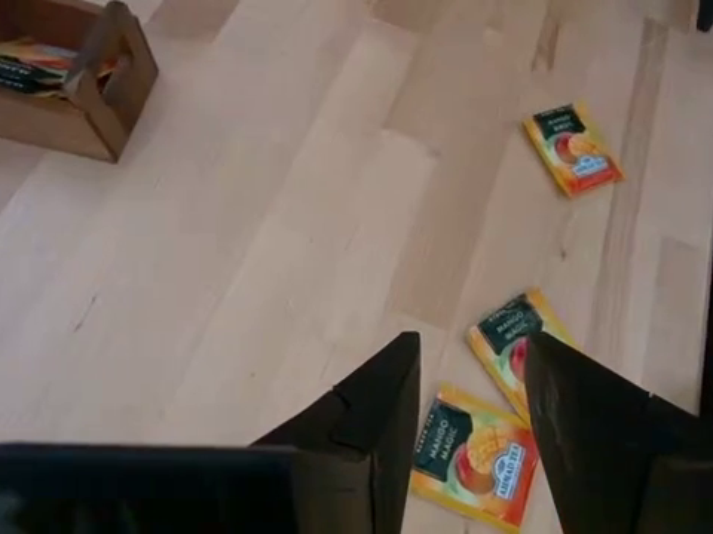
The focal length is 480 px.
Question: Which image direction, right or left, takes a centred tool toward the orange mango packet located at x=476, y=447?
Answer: Right.

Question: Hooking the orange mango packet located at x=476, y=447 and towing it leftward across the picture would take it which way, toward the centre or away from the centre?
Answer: Toward the centre.

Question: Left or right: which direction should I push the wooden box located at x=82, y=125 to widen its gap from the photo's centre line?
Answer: Left.

